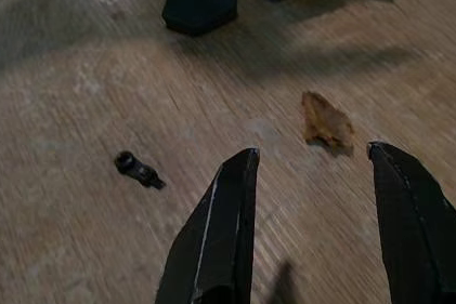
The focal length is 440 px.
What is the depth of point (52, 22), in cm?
23.5
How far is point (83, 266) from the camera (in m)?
0.135
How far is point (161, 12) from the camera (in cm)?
24.1
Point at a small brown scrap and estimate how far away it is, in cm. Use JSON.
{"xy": [326, 119], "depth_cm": 17.7}
